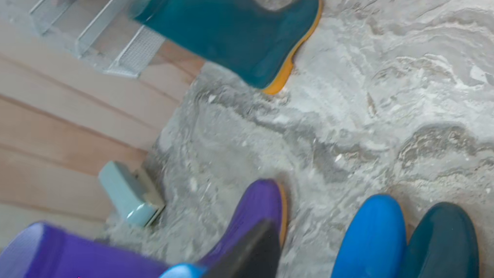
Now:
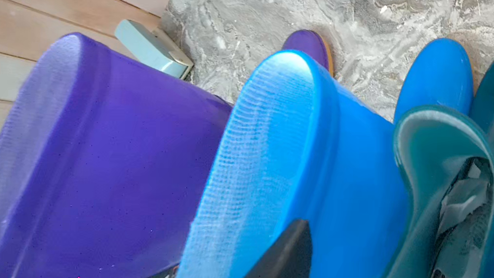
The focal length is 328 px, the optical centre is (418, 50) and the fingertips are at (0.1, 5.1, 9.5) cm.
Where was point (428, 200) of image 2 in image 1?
out of view
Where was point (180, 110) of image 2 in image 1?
out of view
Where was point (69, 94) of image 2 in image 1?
out of view
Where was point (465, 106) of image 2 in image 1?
[394, 268]
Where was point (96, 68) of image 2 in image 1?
[49, 255]
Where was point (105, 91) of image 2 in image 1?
out of view
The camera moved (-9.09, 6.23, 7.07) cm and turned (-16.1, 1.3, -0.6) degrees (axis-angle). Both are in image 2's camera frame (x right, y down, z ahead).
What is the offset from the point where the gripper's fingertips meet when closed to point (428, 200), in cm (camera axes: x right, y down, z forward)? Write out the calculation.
Match in image 1: out of view, so can't triangulate
Estimated depth ≈ 15.5 cm
Right of the camera ≈ 0.5 cm
Down from the camera ≈ 6.6 cm
From the fingertips = (right, down, depth) − fingertips = (0.5, 6.6, 15.5) − (0.1, 5.1, 9.5) = (0.4, 1.5, 6.0) cm
If I closed now, would that point be between the fingertips? no
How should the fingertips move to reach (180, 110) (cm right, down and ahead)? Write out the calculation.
Match in image 1: out of view, so can't triangulate
Estimated depth ≈ 27.0 cm
Right of the camera ≈ -19.5 cm
Down from the camera ≈ 4.6 cm
From the fingertips = (right, down, depth) − fingertips = (-19.5, 4.6, 27.0) − (0.1, 5.1, 9.5) = (-19.6, -0.5, 17.5) cm
If I closed now, would that point be between the fingertips? no
